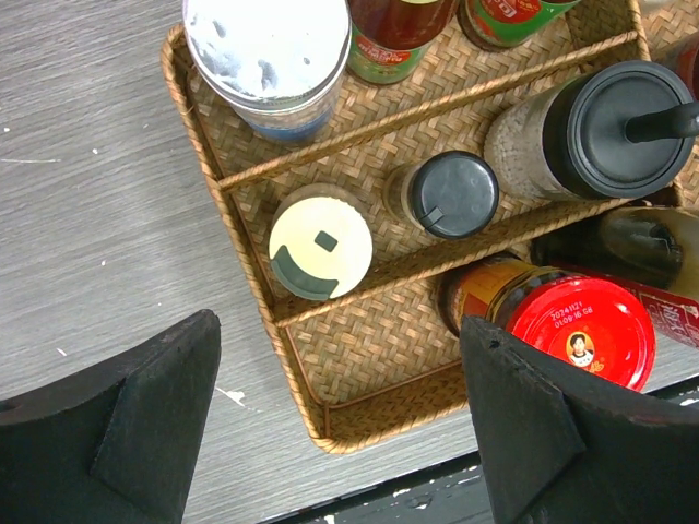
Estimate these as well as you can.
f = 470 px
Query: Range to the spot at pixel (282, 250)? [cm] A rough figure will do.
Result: Roughly 21 centimetres.
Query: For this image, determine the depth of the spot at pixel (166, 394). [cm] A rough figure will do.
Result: Roughly 11 centimetres.
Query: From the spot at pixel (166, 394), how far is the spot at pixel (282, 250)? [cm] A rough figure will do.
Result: My estimate is 11 centimetres.
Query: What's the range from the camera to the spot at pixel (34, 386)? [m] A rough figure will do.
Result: It's about 0.32 metres away.
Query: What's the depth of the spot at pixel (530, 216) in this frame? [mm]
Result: The depth is 304 millimetres.
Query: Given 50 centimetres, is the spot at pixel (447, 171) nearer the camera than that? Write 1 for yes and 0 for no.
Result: 1
